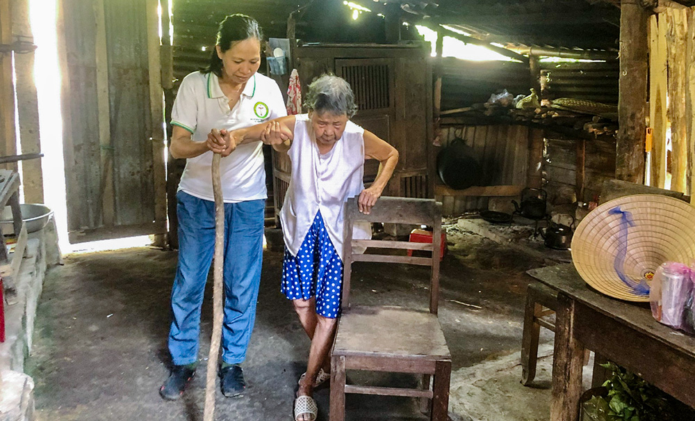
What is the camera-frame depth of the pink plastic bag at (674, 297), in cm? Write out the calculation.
Edge pixels: (672, 261), (672, 328)
Real span across the line of sight ≈ 23.4 cm
Span in the image = 328 − 261 = 67 px
Focal length ≈ 570 px
Depth = focal length × real span ÷ span in the image = 570 × 23.4 ÷ 67 = 199.1 cm
